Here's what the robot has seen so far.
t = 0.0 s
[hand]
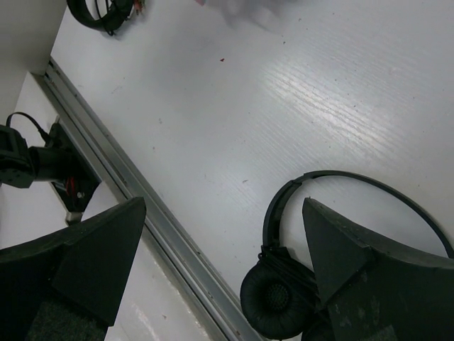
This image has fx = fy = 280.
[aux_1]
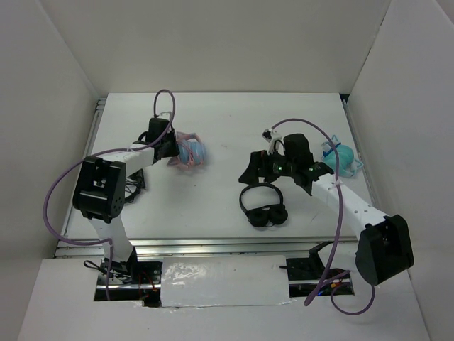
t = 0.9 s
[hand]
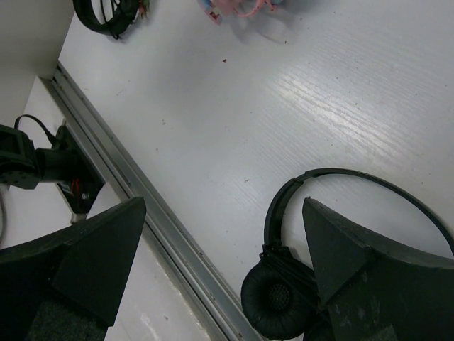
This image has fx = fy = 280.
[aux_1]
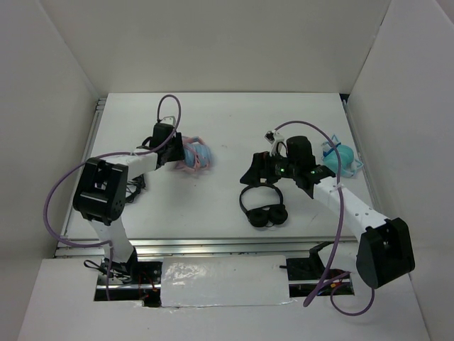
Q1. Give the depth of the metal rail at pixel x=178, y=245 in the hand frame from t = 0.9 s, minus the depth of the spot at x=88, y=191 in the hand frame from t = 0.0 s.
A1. -10.4 cm.

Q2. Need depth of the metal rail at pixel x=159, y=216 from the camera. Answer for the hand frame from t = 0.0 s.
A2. 39.5 cm.

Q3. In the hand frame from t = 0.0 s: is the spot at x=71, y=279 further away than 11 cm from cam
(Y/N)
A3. N.

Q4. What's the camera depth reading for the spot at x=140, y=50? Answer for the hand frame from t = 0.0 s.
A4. 42.7 cm.

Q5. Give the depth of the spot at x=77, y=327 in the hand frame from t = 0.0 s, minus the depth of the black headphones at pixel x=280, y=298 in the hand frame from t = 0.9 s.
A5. -15.7 cm.

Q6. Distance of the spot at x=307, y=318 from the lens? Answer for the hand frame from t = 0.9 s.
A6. 22.5 cm.

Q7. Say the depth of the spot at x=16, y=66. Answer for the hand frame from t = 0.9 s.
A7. 62.2 cm.

